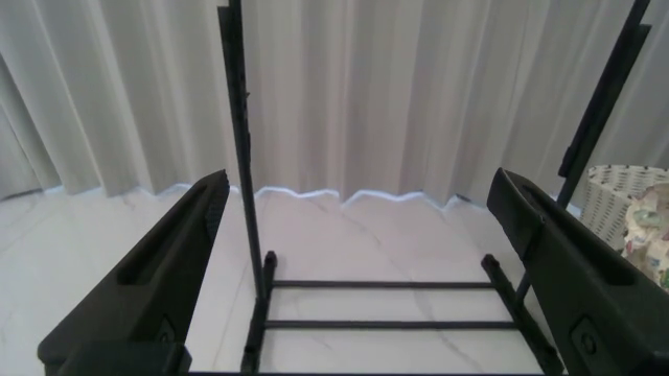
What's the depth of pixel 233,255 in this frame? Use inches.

43.7

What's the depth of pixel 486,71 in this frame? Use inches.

46.4

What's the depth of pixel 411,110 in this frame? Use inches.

49.1

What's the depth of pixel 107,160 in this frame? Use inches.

50.9

